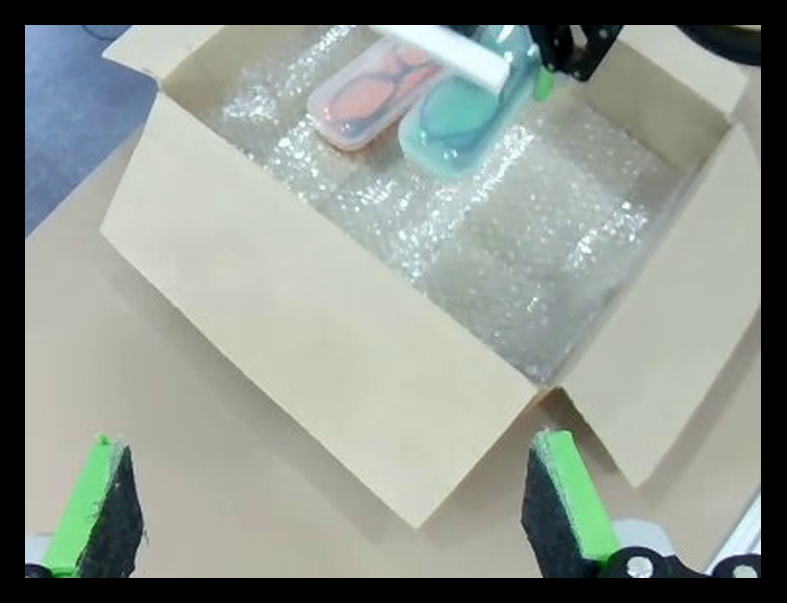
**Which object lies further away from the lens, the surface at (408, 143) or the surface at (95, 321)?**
The surface at (95, 321) is more distant.

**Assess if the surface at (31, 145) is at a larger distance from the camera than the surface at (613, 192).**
Yes

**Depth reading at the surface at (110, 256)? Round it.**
I'd say 55 cm.

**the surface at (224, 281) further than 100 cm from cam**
No

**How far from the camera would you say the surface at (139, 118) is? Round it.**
Around 165 cm.

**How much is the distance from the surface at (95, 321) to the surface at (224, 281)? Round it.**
Somewhere around 13 cm.

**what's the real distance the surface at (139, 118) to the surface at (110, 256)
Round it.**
About 125 cm apart.

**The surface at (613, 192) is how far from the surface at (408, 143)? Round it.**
19 cm or so.

